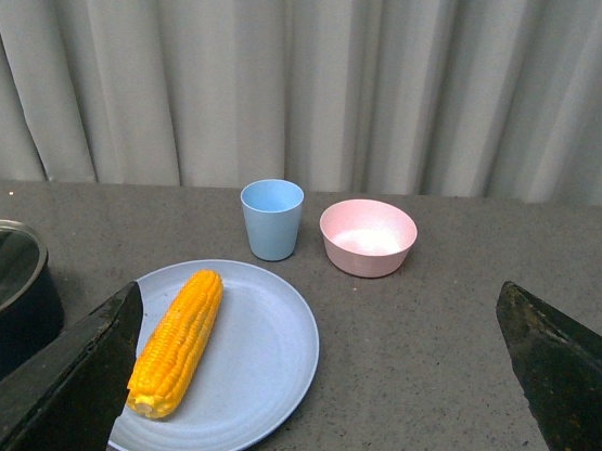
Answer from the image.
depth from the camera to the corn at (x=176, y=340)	38 cm
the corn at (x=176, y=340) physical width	5 cm
